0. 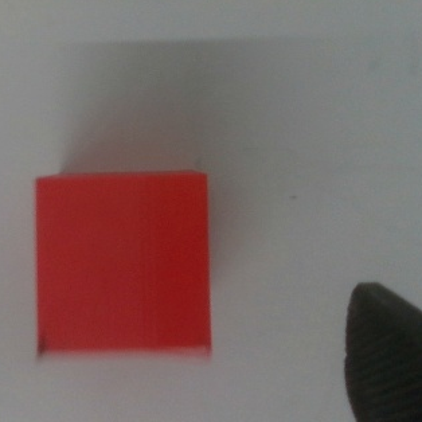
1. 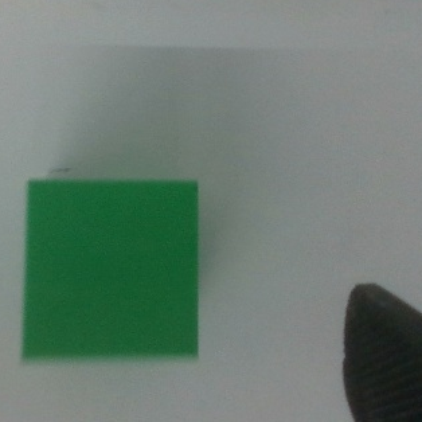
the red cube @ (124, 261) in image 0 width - 5.1 cm
